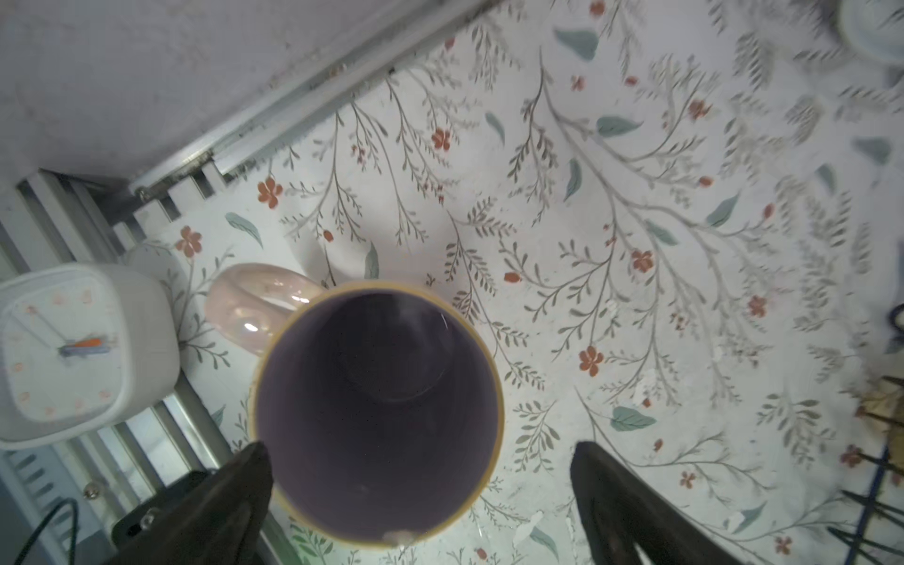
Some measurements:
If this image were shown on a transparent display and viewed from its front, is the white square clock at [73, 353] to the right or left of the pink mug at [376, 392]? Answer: left
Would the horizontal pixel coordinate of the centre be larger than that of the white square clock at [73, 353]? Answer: yes
